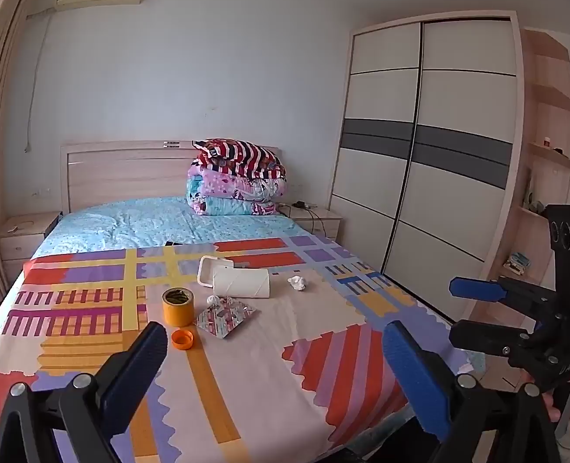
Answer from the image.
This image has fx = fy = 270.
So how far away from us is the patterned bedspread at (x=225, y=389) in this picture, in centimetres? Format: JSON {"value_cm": 24.0}
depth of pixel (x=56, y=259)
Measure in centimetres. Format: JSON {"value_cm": 38.0}
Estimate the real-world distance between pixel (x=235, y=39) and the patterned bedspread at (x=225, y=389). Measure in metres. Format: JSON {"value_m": 2.126}
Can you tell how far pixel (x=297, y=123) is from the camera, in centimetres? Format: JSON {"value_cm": 205.0}
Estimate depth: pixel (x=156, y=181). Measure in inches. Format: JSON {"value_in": 65.8}
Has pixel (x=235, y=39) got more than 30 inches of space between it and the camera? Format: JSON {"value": true}
